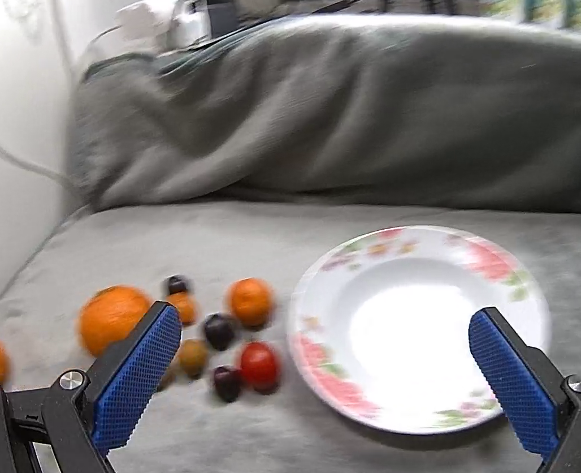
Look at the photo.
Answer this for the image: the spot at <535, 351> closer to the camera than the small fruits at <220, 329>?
yes
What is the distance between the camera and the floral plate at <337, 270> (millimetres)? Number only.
273
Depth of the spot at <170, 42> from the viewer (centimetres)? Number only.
36.2
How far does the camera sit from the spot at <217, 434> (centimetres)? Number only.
20.1
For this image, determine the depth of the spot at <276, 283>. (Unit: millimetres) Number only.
307
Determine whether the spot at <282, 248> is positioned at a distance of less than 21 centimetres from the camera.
no
